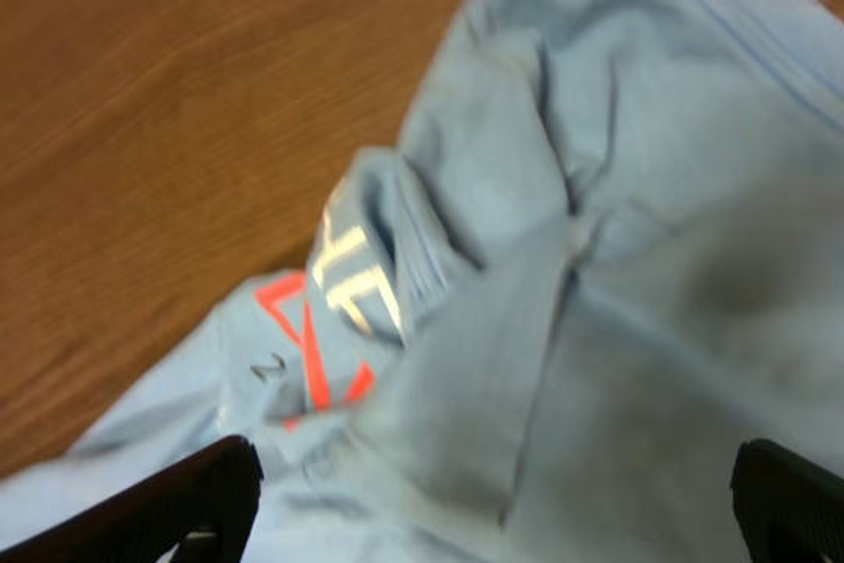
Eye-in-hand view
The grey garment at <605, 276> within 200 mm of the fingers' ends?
Yes
